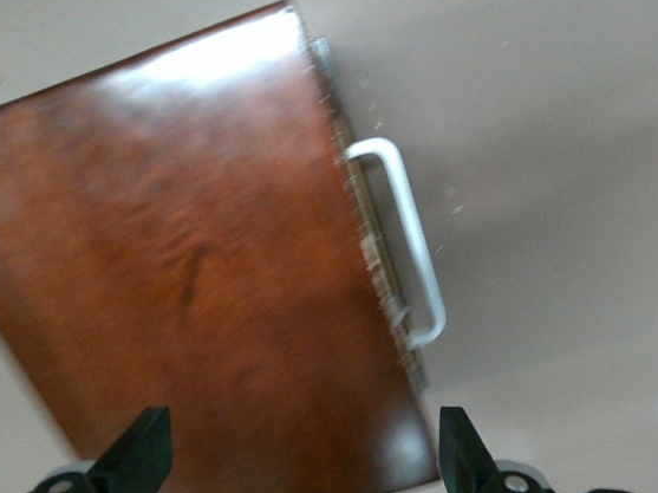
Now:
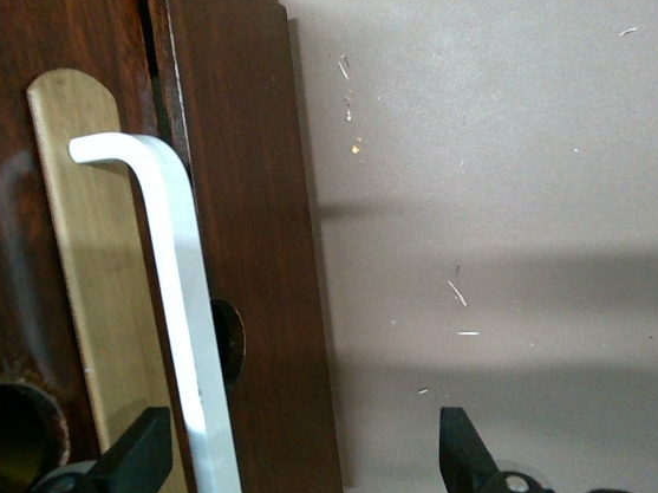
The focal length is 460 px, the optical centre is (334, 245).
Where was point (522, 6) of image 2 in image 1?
[452, 37]
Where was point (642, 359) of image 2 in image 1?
[538, 194]
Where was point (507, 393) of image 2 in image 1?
[483, 233]
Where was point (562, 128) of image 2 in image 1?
[482, 93]
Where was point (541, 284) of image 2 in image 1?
[488, 172]
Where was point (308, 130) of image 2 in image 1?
[347, 121]
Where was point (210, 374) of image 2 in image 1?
[421, 228]
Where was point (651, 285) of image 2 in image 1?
[534, 158]
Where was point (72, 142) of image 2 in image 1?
[349, 150]
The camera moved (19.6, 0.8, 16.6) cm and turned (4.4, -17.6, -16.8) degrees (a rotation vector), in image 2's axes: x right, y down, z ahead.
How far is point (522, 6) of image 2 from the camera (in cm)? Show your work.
Same point in image 1: (452, 37)
Lens distortion: small
Without the rotation = (452, 37) rotated by (-4.4, 17.6, 16.8) degrees = (674, 119)
Shift in x = 674 - 522 = 152 px
Pixels from centre = 674 - 334 = 340 px
Depth = (focal length * move right - pixels from centre * move ahead) / shift = (460 * 19.6 - 340 * 16.6) / 152 = (9016 - 5644) / 152 = 3372 / 152 = 22.2 cm
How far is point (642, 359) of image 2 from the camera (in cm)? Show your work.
Same point in image 1: (538, 194)
Lens distortion: small
Without the rotation = (538, 194) rotated by (-4.4, 17.6, 16.8) degrees = (741, 320)
Shift in x = 741 - 642 = 99 px
Pixels from centre = 741 - 334 = 407 px
Depth = (focal length * move right - pixels from centre * move ahead) / shift = (460 * 19.6 - 407 * 16.6) / 99 = (9016 - 6756.2) / 99 = 2259.8 / 99 = 22.8 cm
